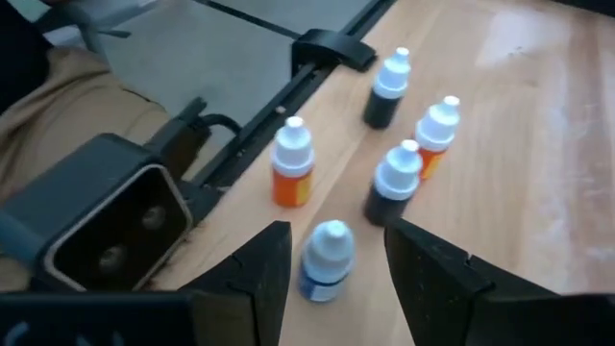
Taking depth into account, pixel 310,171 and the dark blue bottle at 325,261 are 4.8 centimeters apart.
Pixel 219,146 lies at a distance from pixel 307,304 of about 10.0 centimeters.
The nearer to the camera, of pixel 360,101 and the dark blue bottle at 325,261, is the dark blue bottle at 325,261.
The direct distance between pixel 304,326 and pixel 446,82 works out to 19.6 centimeters.
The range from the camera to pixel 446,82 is 22.9 centimeters.
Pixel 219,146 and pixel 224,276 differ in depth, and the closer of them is pixel 224,276.
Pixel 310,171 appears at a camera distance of 13.9 centimeters.
